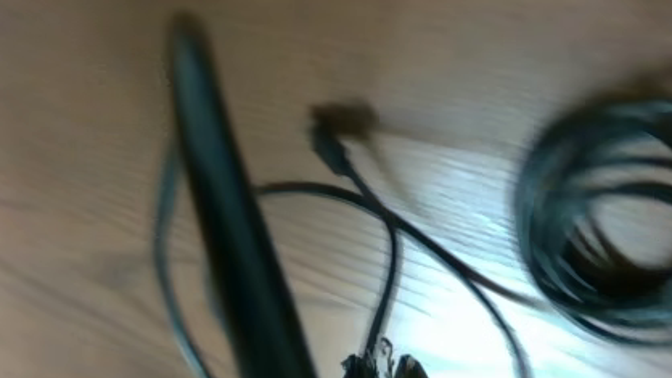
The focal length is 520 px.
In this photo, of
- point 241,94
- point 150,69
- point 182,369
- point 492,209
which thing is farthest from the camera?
point 182,369

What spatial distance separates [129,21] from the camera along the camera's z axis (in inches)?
12.05

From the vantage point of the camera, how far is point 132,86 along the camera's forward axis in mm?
318

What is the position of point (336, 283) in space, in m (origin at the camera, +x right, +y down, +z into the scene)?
(0.001, 0.053, 0.289)

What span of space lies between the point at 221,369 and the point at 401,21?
249mm

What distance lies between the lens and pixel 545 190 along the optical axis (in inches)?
8.73

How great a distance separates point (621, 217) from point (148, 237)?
0.277m

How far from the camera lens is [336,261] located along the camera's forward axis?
28.5 cm

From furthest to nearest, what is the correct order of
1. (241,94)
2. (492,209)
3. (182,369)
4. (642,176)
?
(182,369)
(241,94)
(492,209)
(642,176)

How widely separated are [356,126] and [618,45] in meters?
0.119

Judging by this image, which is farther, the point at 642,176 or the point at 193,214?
the point at 193,214

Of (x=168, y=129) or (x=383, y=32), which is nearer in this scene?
(x=383, y=32)

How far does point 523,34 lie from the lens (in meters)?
0.214

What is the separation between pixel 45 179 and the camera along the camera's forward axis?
376 mm

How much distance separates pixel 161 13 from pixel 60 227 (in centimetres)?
18.2

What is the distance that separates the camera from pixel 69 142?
355 mm

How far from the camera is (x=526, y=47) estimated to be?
0.214 metres

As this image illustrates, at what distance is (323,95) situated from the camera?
0.862ft

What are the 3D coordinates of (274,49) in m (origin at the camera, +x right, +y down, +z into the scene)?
(-0.030, -0.070, 0.268)

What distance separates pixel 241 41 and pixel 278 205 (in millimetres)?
88

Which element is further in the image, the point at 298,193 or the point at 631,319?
the point at 298,193

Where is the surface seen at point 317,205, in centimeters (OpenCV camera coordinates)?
(-0.9, 0.9, 28.1)
